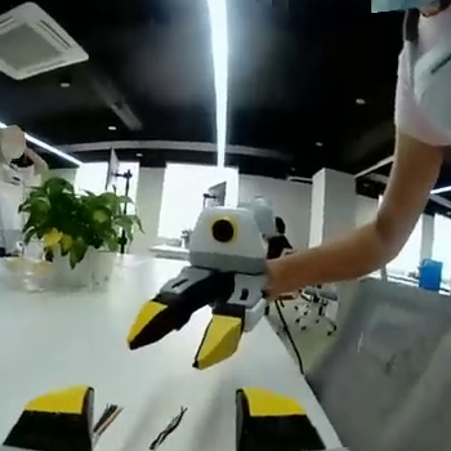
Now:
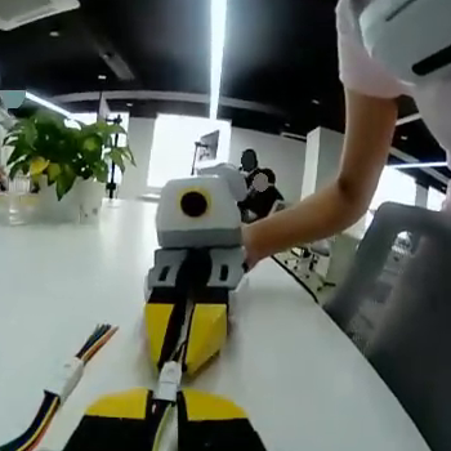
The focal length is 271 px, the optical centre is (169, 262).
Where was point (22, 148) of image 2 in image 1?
[36, 216]
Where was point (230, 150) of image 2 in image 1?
[238, 199]
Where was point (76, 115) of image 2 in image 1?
[87, 165]
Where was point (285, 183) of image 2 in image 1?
[292, 230]
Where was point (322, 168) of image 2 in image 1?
[329, 210]
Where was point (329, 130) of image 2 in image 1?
[333, 171]
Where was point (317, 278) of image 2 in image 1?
[327, 322]
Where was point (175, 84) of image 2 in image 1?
[183, 134]
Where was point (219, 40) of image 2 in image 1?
[223, 90]
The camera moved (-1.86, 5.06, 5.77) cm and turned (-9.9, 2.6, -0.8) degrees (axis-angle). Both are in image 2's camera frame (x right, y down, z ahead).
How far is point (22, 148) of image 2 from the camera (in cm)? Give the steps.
Same point in image 1: (36, 216)
Lens distortion: too large to triangulate
Depth by eye: about 61.6 cm
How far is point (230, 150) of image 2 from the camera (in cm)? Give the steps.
Same point in image 1: (238, 199)
Lens distortion: too large to triangulate
Depth by eye: about 523.6 cm
